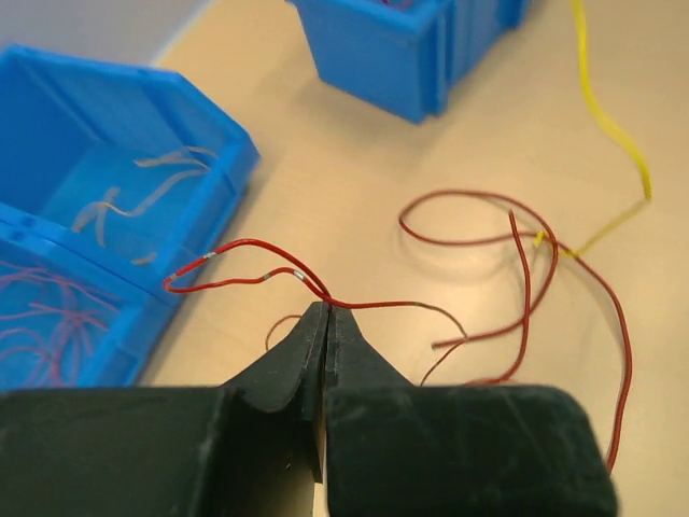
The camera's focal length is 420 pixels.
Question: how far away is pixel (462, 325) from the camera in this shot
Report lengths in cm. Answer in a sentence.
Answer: The range from the camera to pixel (462, 325) is 30.4 centimeters.

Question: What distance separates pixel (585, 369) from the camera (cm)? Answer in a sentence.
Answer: In camera coordinates, pixel (585, 369) has a depth of 27.6 centimeters.

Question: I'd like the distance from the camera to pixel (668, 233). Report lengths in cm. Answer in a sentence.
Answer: The distance from the camera to pixel (668, 233) is 30.5 centimeters.

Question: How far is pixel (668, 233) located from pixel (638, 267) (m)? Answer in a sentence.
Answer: Pixel (668, 233) and pixel (638, 267) are 0.037 meters apart.

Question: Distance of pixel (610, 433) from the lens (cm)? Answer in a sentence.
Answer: The camera is separated from pixel (610, 433) by 25.7 centimeters.

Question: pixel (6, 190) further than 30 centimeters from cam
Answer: Yes

